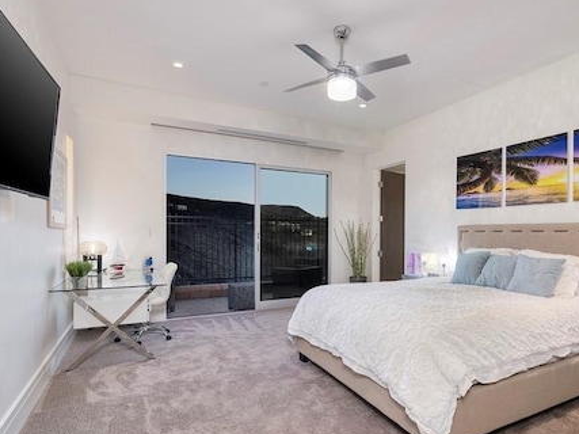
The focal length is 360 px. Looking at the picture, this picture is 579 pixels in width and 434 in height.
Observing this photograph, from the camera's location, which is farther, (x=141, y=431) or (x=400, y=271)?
(x=400, y=271)

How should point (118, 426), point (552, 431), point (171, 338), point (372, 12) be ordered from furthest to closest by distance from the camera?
point (171, 338), point (372, 12), point (118, 426), point (552, 431)

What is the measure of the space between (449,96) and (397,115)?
0.94 m

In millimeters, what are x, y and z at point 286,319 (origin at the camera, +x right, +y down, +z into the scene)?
(-7, 1483, 5147)

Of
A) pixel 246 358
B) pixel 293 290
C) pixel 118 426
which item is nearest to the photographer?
pixel 118 426

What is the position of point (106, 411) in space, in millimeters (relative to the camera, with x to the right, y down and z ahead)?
(-1231, 1348, 2617)

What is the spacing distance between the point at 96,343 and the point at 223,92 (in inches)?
125

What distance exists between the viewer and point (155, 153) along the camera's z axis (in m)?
5.42

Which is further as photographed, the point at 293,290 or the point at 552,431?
the point at 293,290

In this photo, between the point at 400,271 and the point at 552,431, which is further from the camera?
the point at 400,271

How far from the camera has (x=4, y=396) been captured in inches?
89.8

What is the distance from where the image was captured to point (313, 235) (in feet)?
21.4

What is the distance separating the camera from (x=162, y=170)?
542cm

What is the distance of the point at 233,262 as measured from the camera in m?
6.88

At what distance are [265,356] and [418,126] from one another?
13.0 ft

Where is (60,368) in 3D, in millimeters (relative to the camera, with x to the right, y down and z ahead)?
(-2030, 1386, 3537)

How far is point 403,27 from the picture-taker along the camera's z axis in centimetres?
308

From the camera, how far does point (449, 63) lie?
143 inches

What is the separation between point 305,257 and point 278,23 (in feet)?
13.3

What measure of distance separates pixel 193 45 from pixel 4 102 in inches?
80.2

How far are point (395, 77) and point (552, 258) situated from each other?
2.52 meters

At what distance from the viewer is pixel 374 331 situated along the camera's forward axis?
221cm

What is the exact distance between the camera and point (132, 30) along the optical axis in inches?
141
